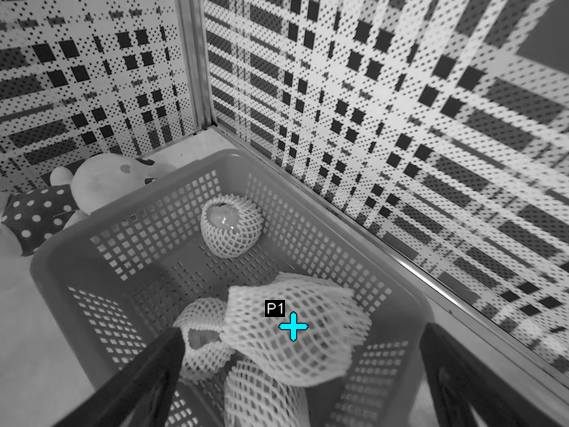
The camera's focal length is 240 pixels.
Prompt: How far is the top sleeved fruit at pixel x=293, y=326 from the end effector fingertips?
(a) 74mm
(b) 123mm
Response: b

